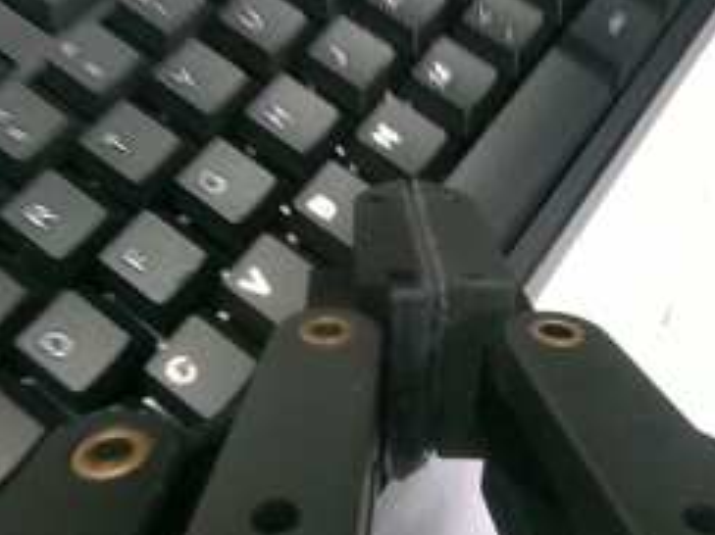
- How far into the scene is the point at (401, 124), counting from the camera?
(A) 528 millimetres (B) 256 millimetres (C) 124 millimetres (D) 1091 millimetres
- (C)
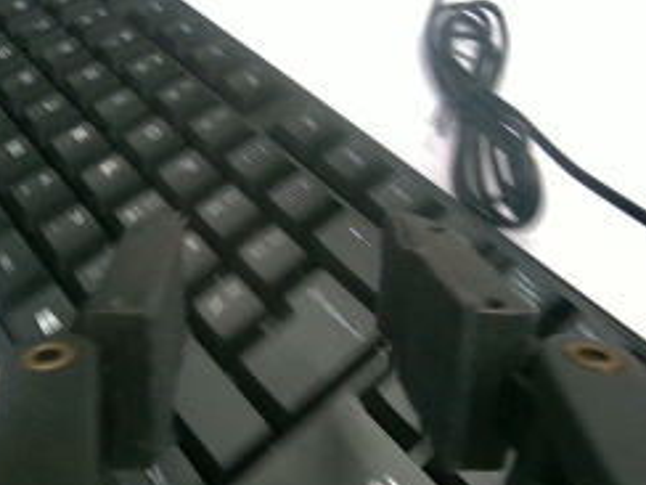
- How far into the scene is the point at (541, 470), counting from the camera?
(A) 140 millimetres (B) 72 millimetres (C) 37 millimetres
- (B)
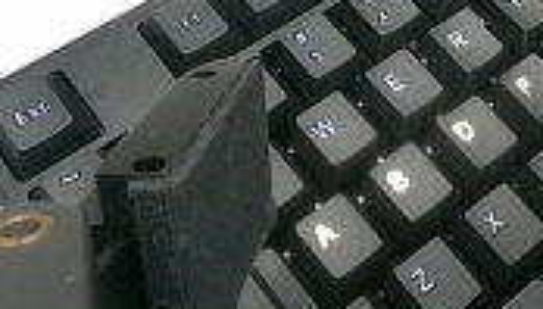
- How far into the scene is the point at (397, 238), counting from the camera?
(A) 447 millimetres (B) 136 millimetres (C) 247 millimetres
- (B)
